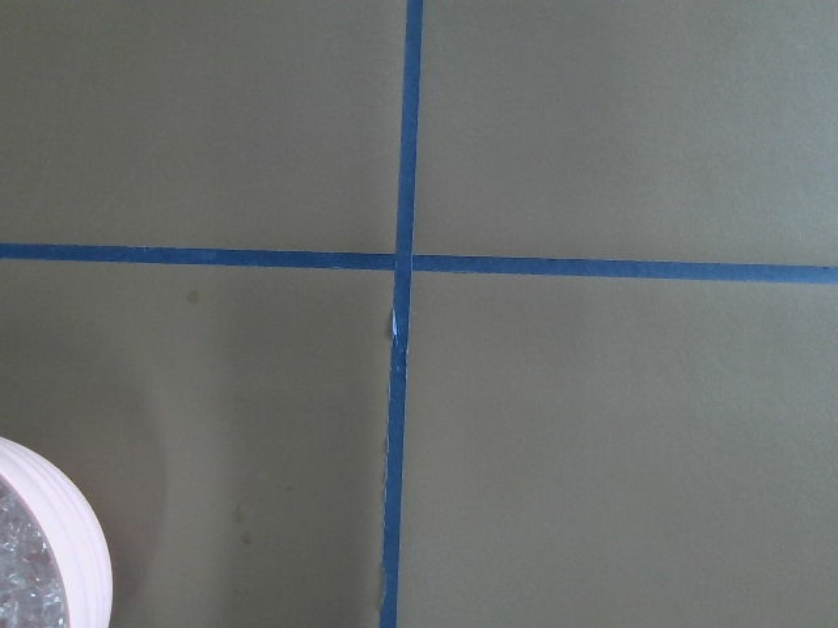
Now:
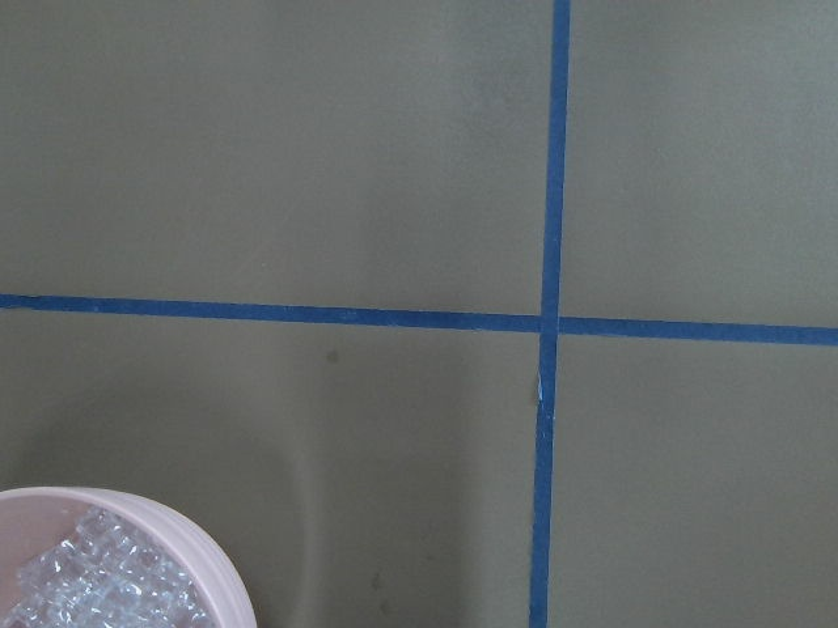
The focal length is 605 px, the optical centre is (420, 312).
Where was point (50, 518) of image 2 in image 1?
out of view
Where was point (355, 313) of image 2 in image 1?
[215, 253]
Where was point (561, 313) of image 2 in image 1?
[414, 251]
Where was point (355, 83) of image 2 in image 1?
[214, 24]
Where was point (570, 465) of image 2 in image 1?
[422, 396]
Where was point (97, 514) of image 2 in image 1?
out of view
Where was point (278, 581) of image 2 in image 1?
[140, 518]
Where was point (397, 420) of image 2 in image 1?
[257, 358]
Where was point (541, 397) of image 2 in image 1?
[395, 331]
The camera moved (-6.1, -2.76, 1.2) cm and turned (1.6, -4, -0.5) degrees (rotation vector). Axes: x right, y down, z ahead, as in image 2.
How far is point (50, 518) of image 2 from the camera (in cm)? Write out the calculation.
Same point in image 1: out of view, so can't triangulate
Depth ≈ 33.5 cm
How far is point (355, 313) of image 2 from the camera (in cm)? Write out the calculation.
Same point in image 1: (215, 253)
Lens distortion: small
With the camera's turn undone = (215, 253) rotated by (-1.6, 4, 0.5) degrees = (262, 270)
Shift in x = 262 - 355 = -93 px
Pixels from centre = 262 - 420 = -158 px
Depth = (focal length · move right - pixels from centre · move ahead) / shift = (605 · (-6.1) - (-158) · 1.2) / (-93) = (-3690.5 - (-189.6)) / (-93) = -3500.9 / (-93) = 37.6 cm
